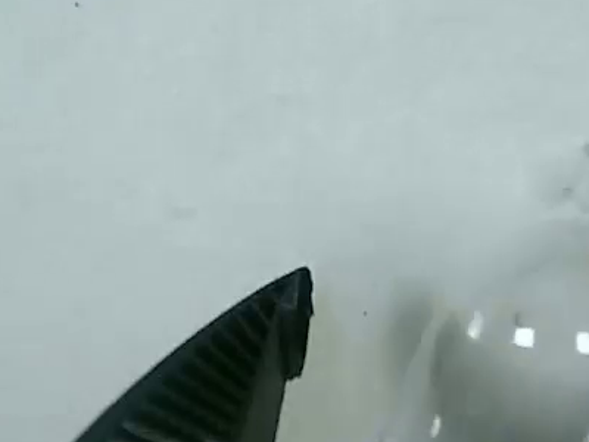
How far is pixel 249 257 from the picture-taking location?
15.2 centimetres

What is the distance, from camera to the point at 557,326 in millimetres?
125

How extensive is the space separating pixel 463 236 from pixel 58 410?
12.2cm

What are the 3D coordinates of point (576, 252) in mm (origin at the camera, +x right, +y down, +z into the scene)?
(53, 6, 122)

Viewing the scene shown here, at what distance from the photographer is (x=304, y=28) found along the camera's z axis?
5.37 inches

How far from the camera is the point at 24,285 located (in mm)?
185

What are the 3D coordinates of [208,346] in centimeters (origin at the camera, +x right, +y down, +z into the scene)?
(-1.4, 2.0, 10.9)

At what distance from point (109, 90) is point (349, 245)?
67 mm

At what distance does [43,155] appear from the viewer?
172 mm

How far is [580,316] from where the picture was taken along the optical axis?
12.3 centimetres

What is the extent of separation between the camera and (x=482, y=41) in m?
0.123

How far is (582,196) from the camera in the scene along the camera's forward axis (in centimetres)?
12.0

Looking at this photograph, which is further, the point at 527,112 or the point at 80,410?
the point at 80,410

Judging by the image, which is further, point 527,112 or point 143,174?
point 143,174

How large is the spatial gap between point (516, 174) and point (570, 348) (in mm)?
35

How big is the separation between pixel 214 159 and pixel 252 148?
10mm
